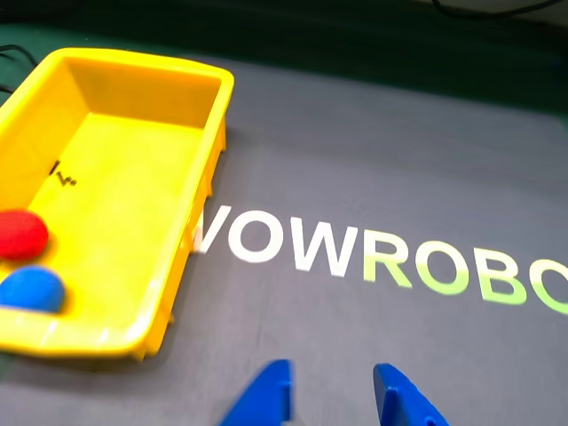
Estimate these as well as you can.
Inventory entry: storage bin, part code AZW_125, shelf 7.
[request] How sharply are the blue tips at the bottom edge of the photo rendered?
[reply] They appear blurred, particularly the one on the left.
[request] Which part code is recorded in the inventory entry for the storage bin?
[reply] AZW_125
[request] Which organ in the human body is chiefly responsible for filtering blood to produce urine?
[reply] The kidney
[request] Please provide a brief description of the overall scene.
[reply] A yellow plastic tray holding a red rounded object and a blue rounded object rests at the left of a grey mat. The mat bears large printed lettering in white and yellow-green, and a dark green surface lies beyond it. Two blue tips protrude into view at the bottom edge.
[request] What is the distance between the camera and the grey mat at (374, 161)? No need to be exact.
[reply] ~303 millimetres
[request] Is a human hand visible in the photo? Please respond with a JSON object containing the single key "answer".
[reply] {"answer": "no"}
